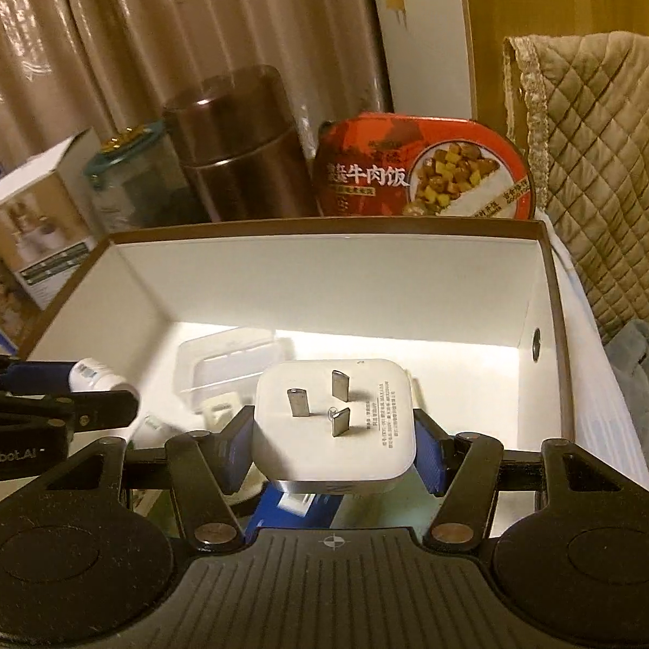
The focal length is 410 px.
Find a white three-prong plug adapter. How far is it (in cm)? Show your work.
Pixel: (333, 425)
Endpoints: (254, 428), (413, 425)
Size in the image = √((413 - 254)² + (428 - 425)²) = 159 px
Real size ≈ 5.0 cm
Depth = focal length × real size / size in the image = 410 × 5.0 / 159 = 12.9 cm
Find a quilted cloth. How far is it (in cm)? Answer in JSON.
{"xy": [642, 137], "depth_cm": 31.5}
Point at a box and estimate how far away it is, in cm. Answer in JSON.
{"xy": [38, 217], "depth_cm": 33.3}
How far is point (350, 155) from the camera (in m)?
0.349
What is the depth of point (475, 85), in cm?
36.1
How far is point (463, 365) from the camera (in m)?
0.286
